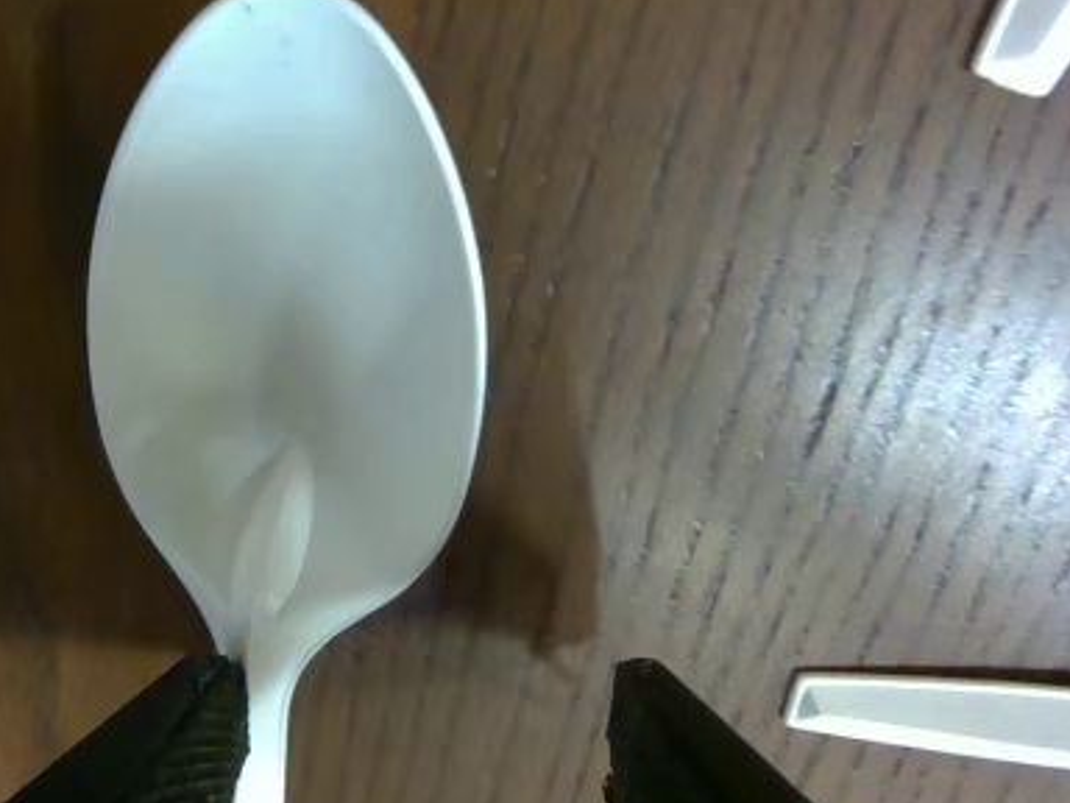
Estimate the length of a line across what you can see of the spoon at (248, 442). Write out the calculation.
Actual span ≈ 3.8 cm
Edge pixels: (111, 462), (483, 409)
Span in the image = √((483 − 111)² + (462 − 409)²) = 376 px
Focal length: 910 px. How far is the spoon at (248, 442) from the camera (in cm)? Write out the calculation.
Depth = focal length × actual span ÷ span in the image = 910 × 3.8 ÷ 376 = 9.2 cm
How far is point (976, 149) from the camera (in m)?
0.084
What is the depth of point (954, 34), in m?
0.081
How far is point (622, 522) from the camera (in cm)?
9.9
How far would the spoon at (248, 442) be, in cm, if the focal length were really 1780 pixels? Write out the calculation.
Depth = focal length × actual span ÷ span in the image = 1780 × 3.8 ÷ 376 = 18.0 cm
